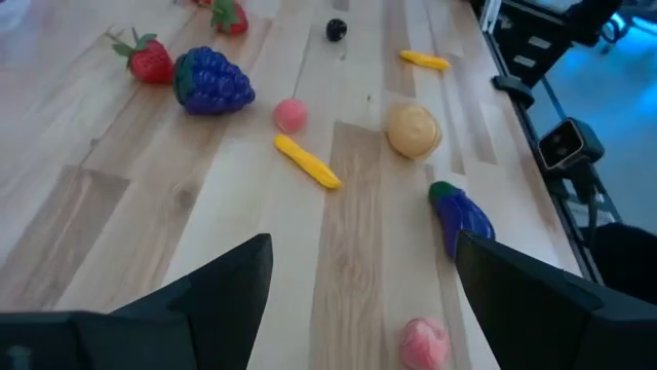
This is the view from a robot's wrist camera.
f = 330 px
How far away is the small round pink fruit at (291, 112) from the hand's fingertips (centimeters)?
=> 19.0
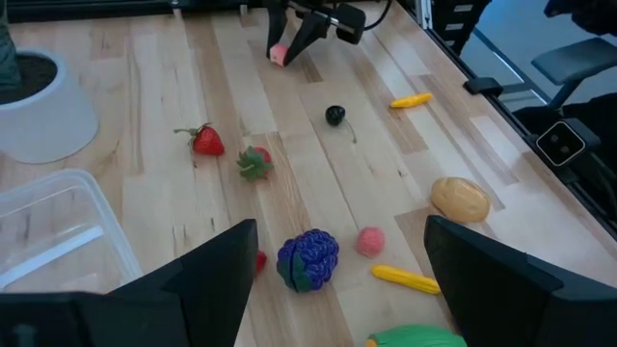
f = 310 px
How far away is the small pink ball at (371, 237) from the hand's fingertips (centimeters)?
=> 19.2
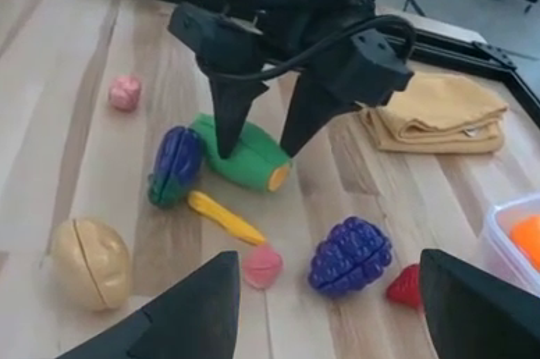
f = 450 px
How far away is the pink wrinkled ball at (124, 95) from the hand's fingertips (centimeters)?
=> 33.0
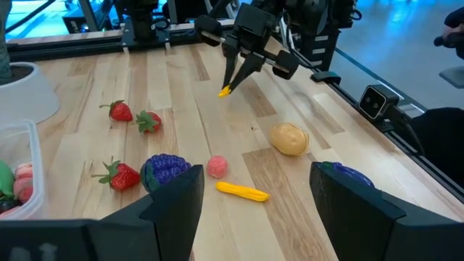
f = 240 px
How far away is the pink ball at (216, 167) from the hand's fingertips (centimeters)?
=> 19.8
